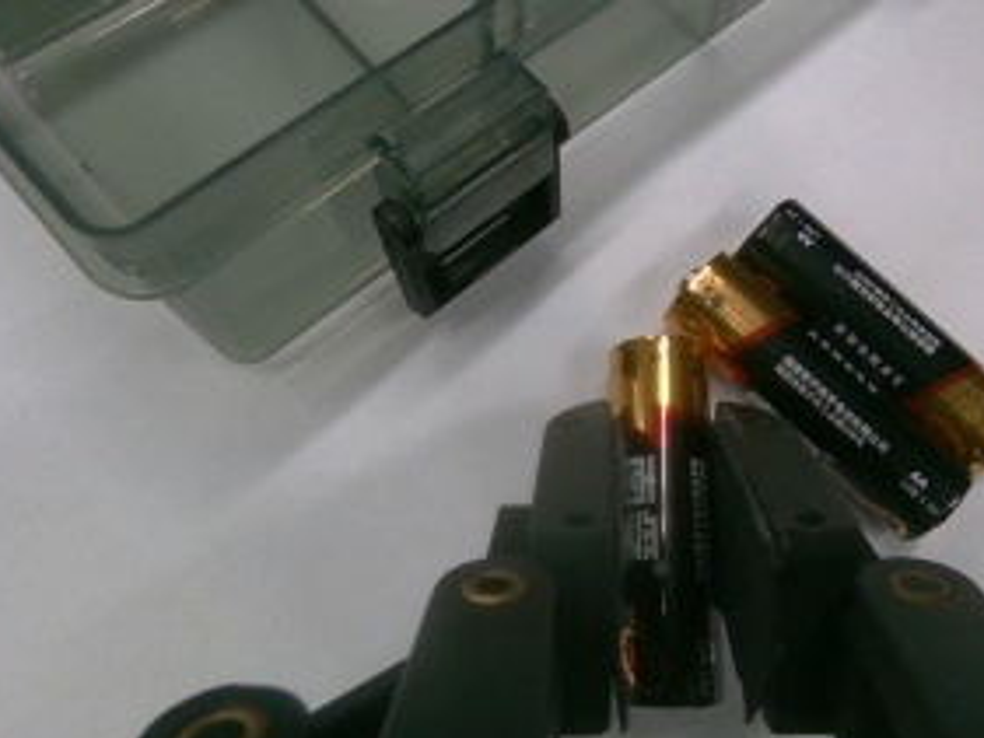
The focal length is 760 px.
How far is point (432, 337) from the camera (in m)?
0.116
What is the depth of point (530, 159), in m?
0.095
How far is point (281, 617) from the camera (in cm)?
10.4
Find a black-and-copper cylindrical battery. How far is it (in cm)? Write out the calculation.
Pixel: (656, 375)
Endpoints: (657, 336), (671, 703)
Size in the image = √((671 - 657)² + (703 - 336)²) = 367 px
Actual size ≈ 4.4 cm
Distance = focal length · actual size / size in the image = 760 · 4.4 / 367 = 9.1 cm
